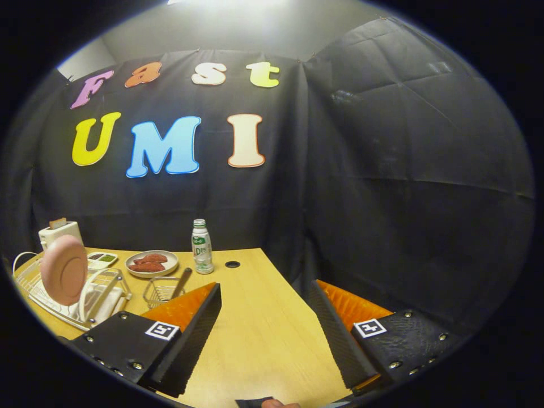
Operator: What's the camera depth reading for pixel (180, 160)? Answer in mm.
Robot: 729 mm from the camera.
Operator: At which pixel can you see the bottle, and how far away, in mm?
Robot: (202, 247), 526 mm
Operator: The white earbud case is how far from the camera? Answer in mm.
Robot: This photo doesn't show any white earbud case.
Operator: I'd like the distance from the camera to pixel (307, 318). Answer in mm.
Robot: The depth is 325 mm.
